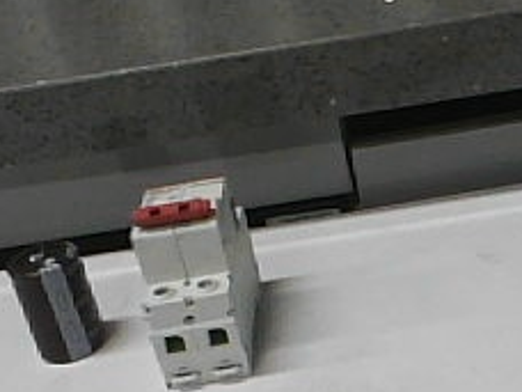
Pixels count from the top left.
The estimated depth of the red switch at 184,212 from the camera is 0.449 m.
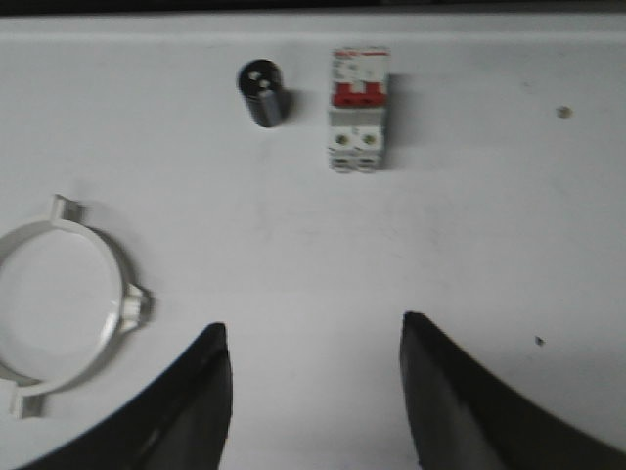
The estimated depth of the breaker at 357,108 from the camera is 0.292 m.
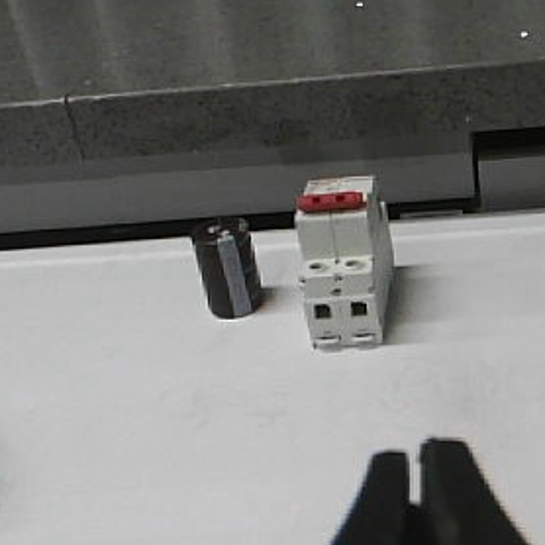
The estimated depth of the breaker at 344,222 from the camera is 0.453 m.
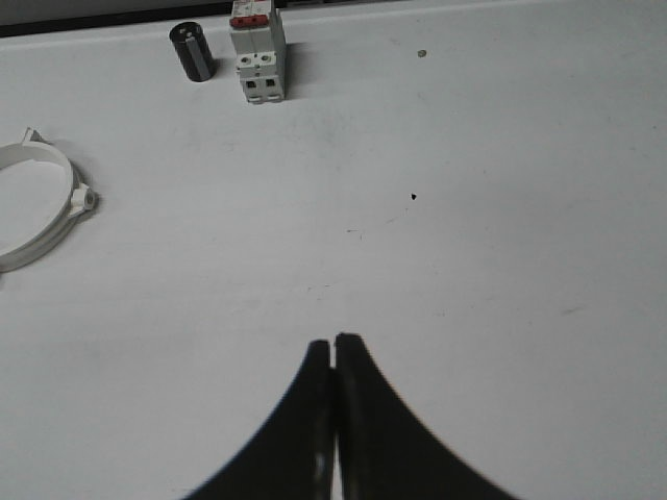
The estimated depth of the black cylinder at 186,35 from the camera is 0.465 m.
